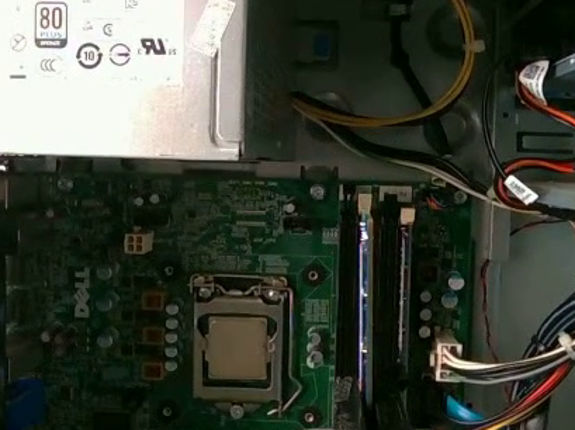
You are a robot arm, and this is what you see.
**I'm curious how wide the square silver processor chip seen at (236, 356) is. (in cm)**
about 3.1 centimetres

